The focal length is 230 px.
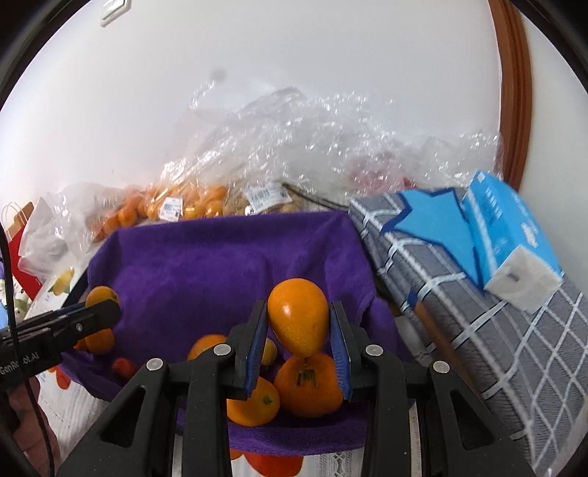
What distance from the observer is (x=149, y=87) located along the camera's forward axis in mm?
270

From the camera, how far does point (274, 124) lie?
311 millimetres

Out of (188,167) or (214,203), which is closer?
(214,203)

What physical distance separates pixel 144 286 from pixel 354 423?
24.1cm

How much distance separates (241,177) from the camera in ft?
1.04

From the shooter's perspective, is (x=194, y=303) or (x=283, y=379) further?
(x=194, y=303)

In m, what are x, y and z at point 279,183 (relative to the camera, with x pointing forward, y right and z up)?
(0.297, -0.026, 0.090)

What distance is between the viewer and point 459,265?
0.16m

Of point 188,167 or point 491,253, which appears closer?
point 491,253

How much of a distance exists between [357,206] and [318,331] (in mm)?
143

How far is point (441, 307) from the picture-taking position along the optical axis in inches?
4.80

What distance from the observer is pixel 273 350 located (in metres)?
0.14

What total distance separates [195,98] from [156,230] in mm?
242

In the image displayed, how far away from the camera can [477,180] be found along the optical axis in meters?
0.20

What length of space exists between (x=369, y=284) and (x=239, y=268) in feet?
0.43

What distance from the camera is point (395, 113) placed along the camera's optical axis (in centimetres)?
30.8

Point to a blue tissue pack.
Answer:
[511, 235]

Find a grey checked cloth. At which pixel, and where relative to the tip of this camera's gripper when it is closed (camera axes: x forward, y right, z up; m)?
(478, 312), offset (-0.016, 0.120, -0.006)

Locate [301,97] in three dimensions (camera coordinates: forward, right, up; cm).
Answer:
(30.0, 0.4, 24.2)
